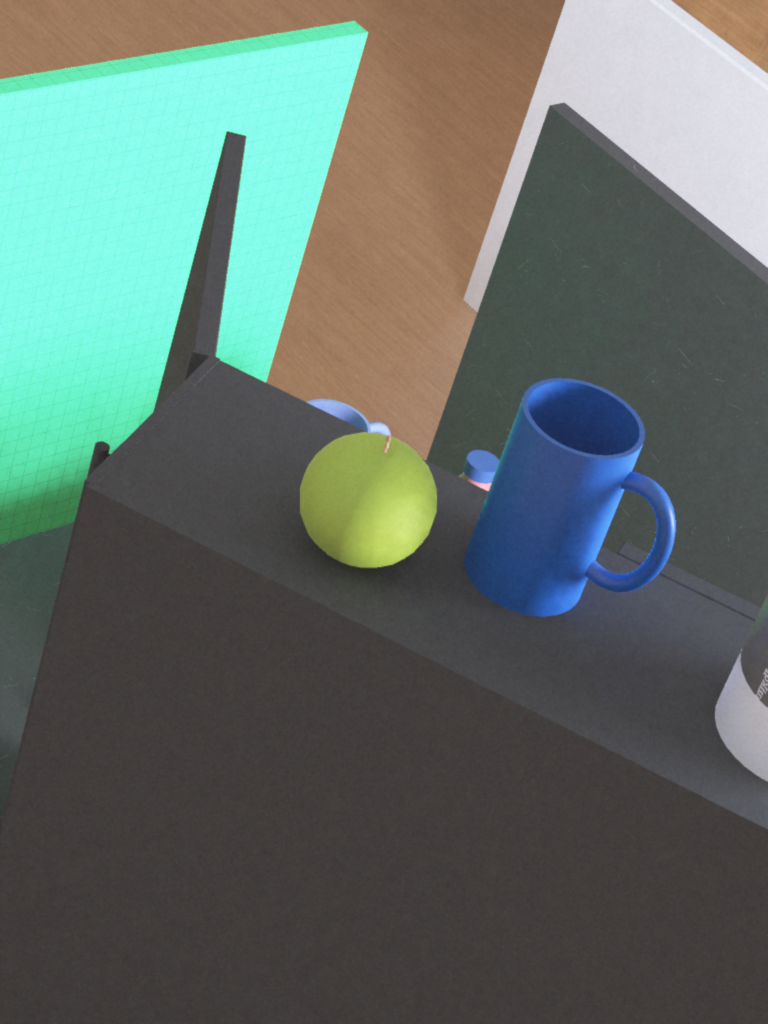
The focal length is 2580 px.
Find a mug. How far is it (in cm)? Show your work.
Position in the image: (563, 501)
Edge pixels: (544, 615), (623, 401)
Size in the image = sqrt((623 - 544)**2 + (615 - 401)**2) = 228 px
Physical size ~ 12.3 cm
Distance from the camera = focal length * physical size / size in the image = 2580 * 12.3 / 228 = 139.2 cm
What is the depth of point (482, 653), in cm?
134.8
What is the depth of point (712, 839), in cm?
131.8
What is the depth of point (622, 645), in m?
1.384
